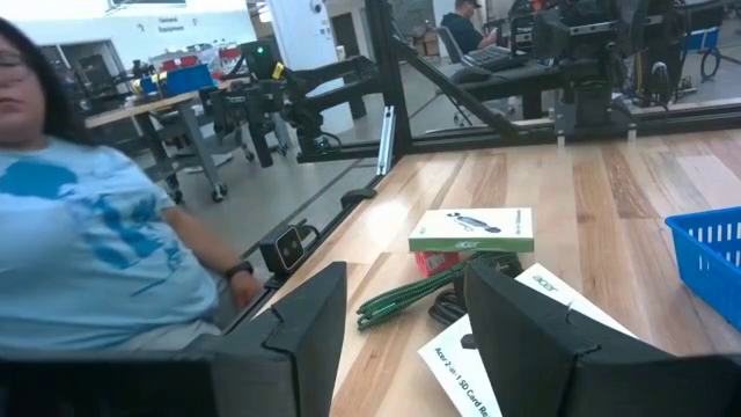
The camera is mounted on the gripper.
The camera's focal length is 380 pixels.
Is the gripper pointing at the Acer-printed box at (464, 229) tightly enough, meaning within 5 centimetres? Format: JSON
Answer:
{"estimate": false}
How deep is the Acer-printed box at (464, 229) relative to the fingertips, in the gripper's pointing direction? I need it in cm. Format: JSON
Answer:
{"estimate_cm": 25.4}
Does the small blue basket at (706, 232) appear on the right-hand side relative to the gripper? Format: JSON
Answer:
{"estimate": true}
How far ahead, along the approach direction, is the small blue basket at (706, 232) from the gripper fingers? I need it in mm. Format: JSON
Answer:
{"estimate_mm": 189}
